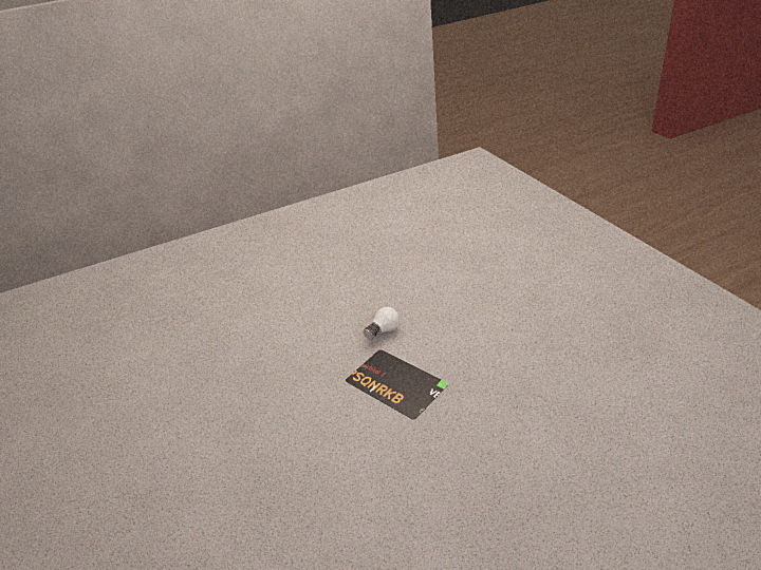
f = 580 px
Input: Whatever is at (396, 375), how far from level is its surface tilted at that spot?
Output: 0 degrees
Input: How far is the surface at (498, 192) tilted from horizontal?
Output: 0 degrees
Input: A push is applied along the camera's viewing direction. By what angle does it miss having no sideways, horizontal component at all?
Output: 54 degrees
